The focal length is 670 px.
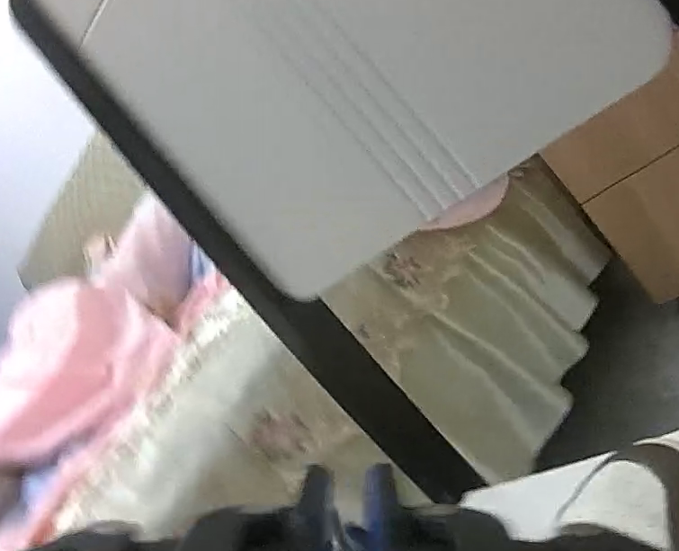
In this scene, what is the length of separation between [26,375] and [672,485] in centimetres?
103.0

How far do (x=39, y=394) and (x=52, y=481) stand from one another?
0.13 m

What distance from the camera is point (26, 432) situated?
824 millimetres

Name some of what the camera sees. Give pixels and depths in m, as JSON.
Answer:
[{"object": "pale shoe", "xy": [665, 497], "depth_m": 0.268}]

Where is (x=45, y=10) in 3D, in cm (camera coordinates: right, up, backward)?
(-19.7, 18.2, -39.8)

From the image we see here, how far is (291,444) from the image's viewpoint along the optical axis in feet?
2.05

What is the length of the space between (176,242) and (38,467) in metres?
0.54

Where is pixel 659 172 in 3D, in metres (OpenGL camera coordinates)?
(0.475, 0.160, -0.914)

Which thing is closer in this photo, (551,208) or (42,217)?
(551,208)

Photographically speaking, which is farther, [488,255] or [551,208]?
[551,208]

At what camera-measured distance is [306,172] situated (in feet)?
1.22

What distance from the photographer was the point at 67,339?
0.95m

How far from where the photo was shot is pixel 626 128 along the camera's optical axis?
0.90m

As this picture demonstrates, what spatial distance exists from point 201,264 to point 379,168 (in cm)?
91.5

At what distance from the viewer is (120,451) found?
676mm

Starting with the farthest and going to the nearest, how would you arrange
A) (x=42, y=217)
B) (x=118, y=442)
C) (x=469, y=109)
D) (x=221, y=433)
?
(x=42, y=217), (x=118, y=442), (x=221, y=433), (x=469, y=109)

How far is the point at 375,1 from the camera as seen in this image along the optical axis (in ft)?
0.97

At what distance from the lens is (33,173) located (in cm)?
208.8
